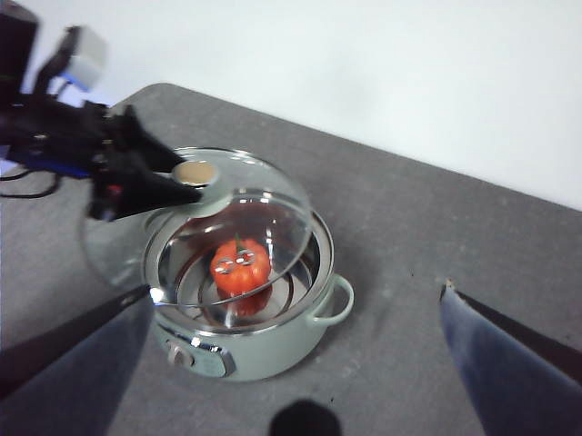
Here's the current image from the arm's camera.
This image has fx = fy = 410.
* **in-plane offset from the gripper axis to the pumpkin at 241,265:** 7.3 centimetres to the left and 17.9 centimetres down
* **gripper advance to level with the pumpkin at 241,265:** 35.6 centimetres
